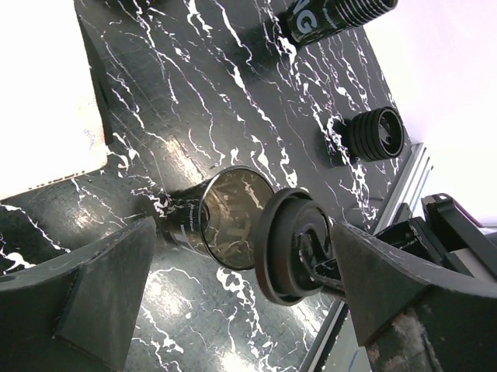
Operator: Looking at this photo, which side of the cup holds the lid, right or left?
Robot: right
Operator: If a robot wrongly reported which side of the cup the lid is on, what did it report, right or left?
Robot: left
